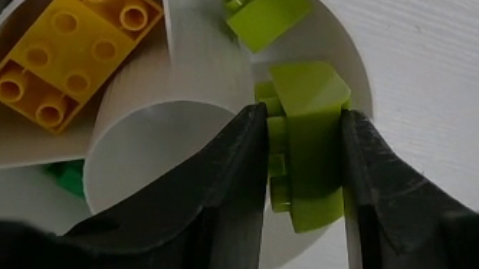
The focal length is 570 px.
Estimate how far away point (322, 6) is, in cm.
21.3
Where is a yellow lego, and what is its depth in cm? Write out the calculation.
Pixel: (98, 19)
Edge pixels: (37, 19), (105, 78)
Apparent size = √((105 − 37)² + (78 − 19)²) = 90 px
Actual size ≈ 3.0 cm
Distance = focal length × actual size / apparent size = 570 × 3.0 / 90 = 19.0 cm
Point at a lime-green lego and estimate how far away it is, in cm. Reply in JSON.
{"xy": [265, 5], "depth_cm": 22.8}
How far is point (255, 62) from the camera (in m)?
0.26
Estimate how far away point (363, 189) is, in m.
0.09
